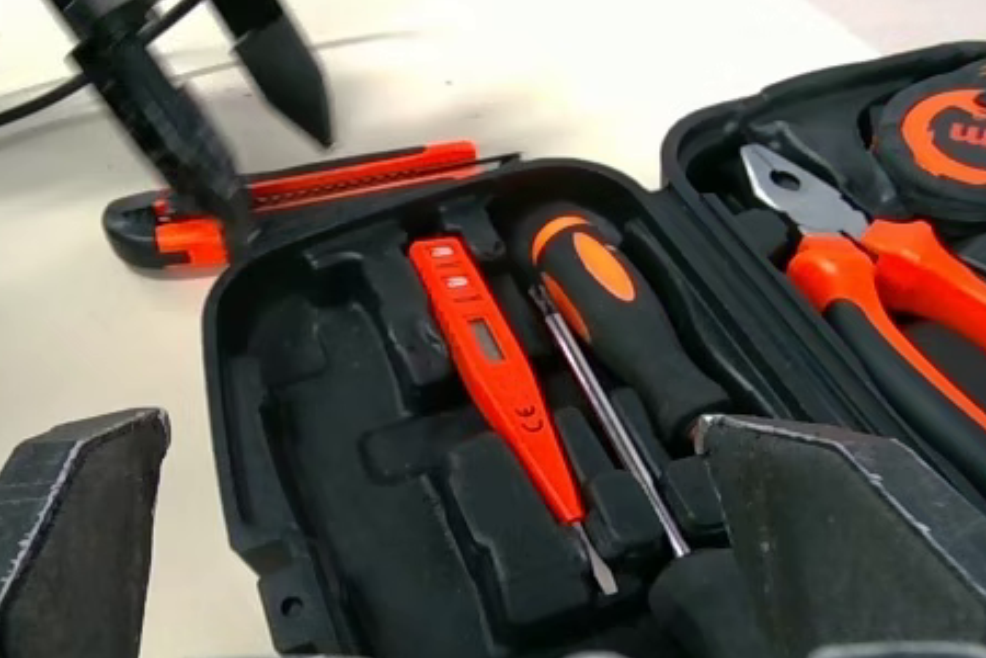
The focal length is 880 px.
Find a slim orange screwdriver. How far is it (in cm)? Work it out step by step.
Pixel: (498, 373)
Opposite edges: (493, 428), (544, 402)
Size in the image = sqrt((544 - 493)**2 + (428 - 402)**2) = 57 px
True size ~ 1.5 cm
Depth = focal length * true size / size in the image = 880 * 1.5 / 57 = 23.2 cm
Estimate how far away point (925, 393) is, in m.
0.204
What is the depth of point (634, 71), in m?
0.345
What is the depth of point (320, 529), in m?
0.227
